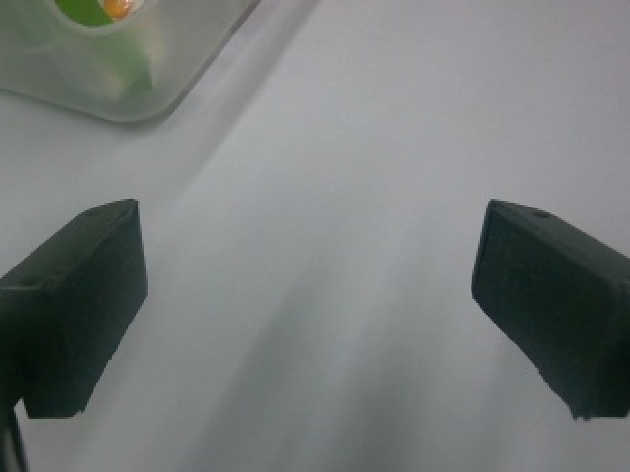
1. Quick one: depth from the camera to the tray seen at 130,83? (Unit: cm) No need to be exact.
16 cm or so.
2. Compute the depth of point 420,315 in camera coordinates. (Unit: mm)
It's roughly 138 mm from the lens.
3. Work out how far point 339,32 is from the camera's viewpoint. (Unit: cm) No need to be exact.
I'd say 22 cm.
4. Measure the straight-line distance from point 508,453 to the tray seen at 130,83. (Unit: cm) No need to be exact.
~18 cm
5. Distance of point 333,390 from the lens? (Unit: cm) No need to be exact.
About 13 cm.
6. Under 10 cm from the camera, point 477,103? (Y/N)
N
